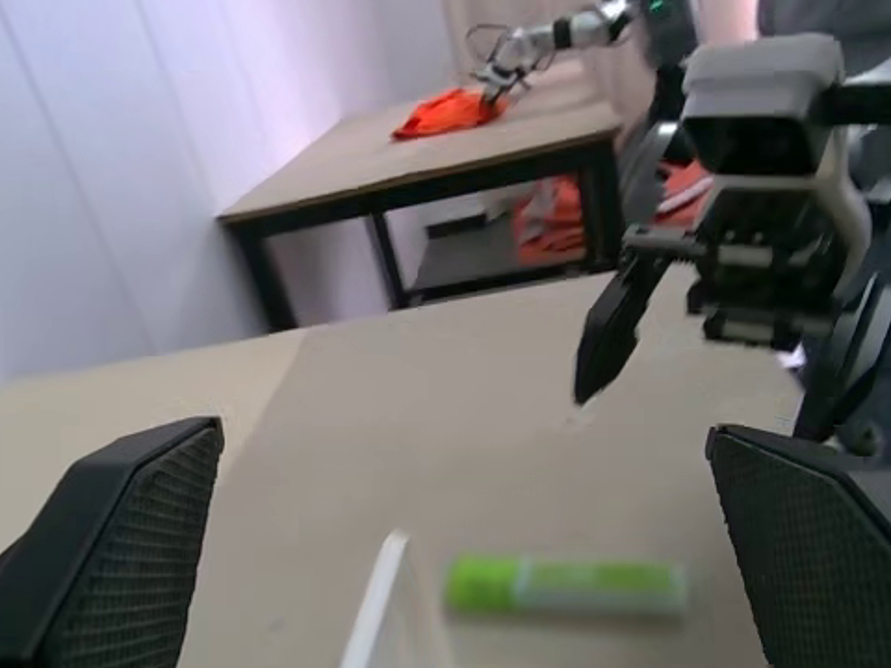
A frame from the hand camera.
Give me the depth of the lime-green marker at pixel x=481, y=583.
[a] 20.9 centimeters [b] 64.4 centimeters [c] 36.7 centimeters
c
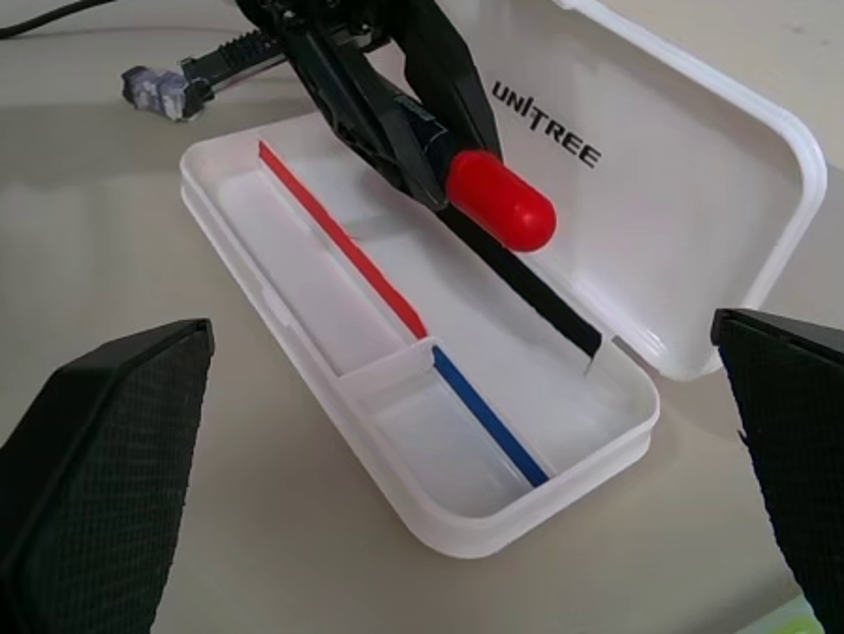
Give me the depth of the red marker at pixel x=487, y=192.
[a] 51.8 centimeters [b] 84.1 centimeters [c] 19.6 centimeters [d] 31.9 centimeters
c
